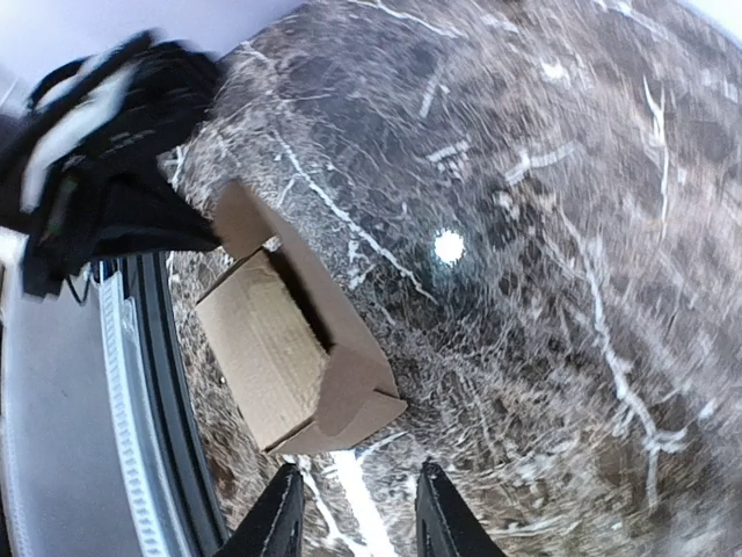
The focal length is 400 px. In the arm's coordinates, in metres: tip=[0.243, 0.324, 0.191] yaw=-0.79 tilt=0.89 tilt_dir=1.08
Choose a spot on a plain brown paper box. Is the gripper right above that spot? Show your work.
Plain brown paper box: pixel (310, 399)
Going straight down, the gripper lands at: (452, 449)
Gap right in the picture: about -0.057 m
Gap up in the picture: about 0.029 m
Picture right, in the arm's axes = (cos(yaw), sin(yaw)) = (cos(-0.79), sin(-0.79)) = (0.704, -0.710)
Picture up, in the arm's axes = (-sin(yaw), cos(yaw)) = (0.710, 0.704)
Move = gap right * picture right + gap up * picture up = -0.057 * (0.704, -0.710) + 0.029 * (0.710, 0.704) = (-0.020, 0.061) m
Target = tip + move = (0.243, 0.324) + (-0.020, 0.061) = (0.223, 0.385) m
Distance to move = sqrt((-0.020)^2 + 0.061^2) = 0.064 m
Lined up (within 0.02 m)? 0.064 >= 0.02, so no
